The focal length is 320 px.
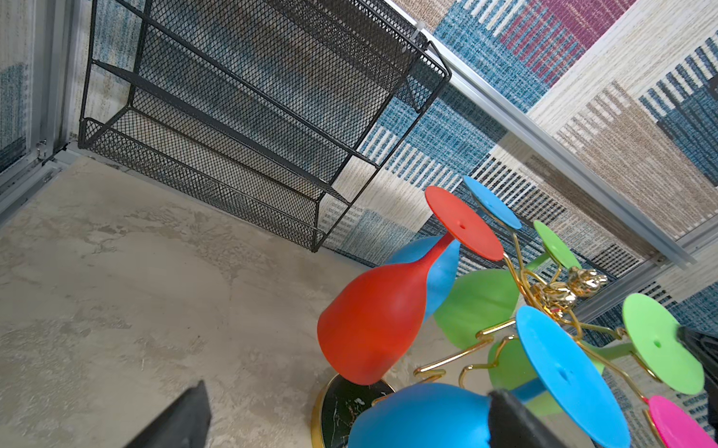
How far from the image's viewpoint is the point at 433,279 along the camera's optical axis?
283mm

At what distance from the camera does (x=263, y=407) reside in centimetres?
38.0

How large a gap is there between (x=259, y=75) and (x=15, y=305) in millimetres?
382

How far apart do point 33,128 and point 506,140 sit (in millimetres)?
745

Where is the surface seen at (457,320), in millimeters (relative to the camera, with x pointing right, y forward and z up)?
(126, 420, -117)

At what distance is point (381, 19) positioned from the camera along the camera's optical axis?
0.401 meters

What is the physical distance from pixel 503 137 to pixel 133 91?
0.596 metres

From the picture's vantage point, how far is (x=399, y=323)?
27.0 cm

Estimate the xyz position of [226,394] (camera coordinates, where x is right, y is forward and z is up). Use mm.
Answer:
(-153, 364, -183)

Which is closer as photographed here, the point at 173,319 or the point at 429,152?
the point at 173,319

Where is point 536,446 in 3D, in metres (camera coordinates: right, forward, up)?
(0.038, 0.071, -0.045)

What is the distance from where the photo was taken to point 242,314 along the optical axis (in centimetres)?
44.4

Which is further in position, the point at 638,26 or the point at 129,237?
the point at 638,26

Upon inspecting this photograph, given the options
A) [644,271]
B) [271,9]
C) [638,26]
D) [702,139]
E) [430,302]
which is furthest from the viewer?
[644,271]

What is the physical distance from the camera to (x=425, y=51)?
1.402ft

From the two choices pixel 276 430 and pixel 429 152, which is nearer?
pixel 276 430

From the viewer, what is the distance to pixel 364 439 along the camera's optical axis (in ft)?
0.802

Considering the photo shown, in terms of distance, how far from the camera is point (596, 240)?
0.766m

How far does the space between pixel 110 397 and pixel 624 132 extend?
0.828 meters

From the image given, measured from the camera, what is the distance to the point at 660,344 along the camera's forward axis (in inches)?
10.58

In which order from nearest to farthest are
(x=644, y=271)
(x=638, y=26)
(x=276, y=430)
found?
(x=276, y=430) → (x=638, y=26) → (x=644, y=271)

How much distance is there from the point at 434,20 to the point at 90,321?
54.7 cm

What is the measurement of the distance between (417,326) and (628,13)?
52.2 centimetres
